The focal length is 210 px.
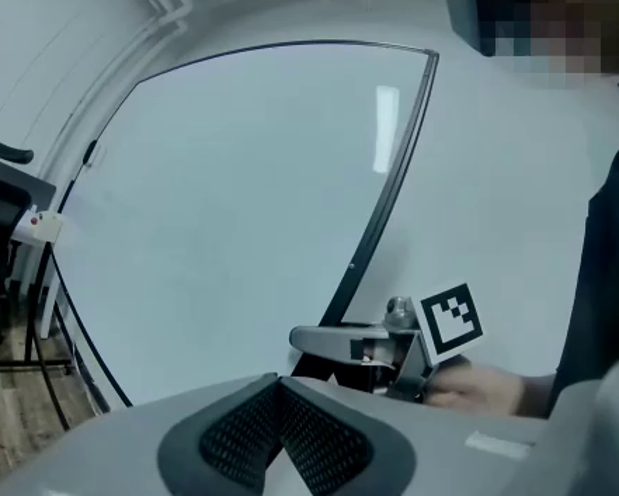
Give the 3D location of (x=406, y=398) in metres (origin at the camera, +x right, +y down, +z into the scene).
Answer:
(0.105, 0.149, 0.180)

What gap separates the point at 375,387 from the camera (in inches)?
7.78

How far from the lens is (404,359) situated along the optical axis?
0.577 ft

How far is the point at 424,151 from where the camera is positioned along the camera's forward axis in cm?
70.5

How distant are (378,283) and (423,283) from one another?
0.435ft

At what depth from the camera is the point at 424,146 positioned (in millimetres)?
709

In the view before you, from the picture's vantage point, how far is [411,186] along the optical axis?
679 mm

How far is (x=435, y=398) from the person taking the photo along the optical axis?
0.178 m

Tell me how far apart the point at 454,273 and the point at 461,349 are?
513 mm

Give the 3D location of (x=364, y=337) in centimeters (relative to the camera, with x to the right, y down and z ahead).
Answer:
(5.5, 8.6, 19.4)

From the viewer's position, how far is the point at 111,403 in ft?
2.192

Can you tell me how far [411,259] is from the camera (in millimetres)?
618

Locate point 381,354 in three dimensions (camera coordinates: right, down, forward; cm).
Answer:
(7.2, 10.2, 18.9)

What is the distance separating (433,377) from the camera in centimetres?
17.0
